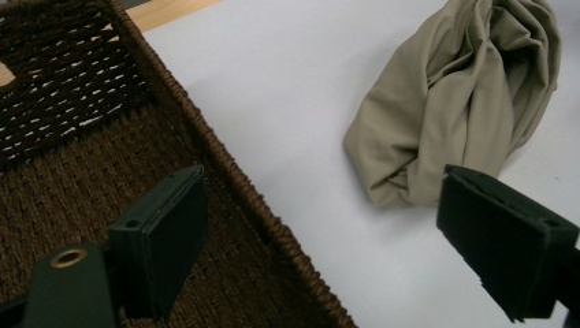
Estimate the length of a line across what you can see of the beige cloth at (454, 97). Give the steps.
Real size ≈ 12.9 cm
Opposite edges: (398, 48), (513, 149)
Apparent size = √((513 − 398)² + (149 − 48)²) = 153 px
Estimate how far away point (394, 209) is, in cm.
25.5
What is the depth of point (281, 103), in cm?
31.5
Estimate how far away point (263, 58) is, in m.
0.351
